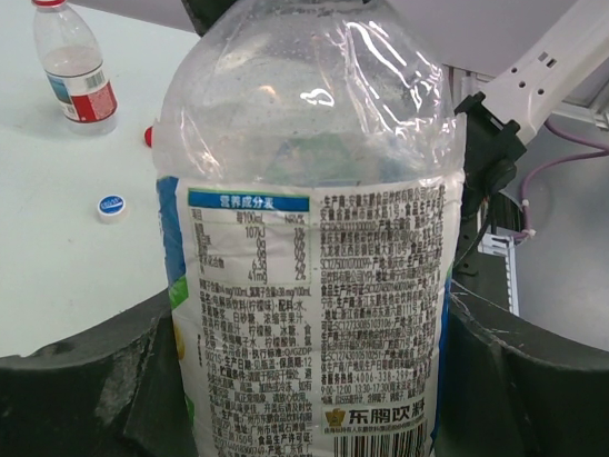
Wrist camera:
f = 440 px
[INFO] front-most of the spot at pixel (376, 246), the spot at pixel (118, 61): The spot at pixel (376, 246).
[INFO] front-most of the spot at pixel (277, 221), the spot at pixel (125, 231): The spot at pixel (277, 221).
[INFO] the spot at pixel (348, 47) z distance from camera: 0.084 meters.
